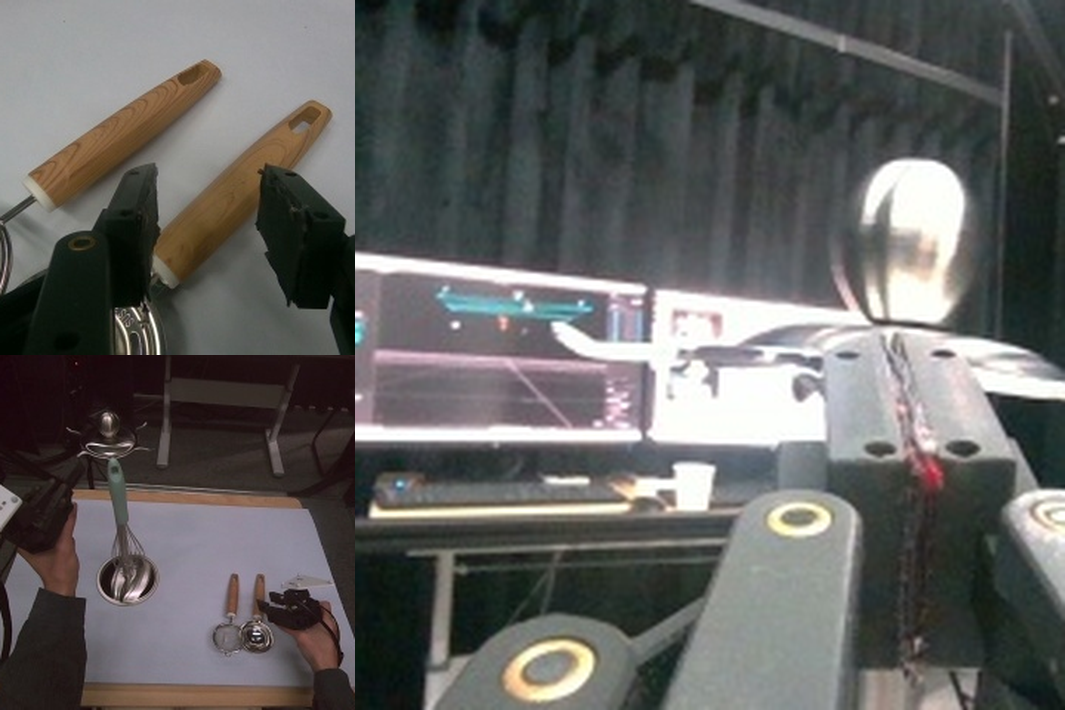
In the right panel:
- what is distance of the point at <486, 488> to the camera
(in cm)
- 148.8 cm
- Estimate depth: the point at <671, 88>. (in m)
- 2.113 m
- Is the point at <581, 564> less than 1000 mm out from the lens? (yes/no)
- No
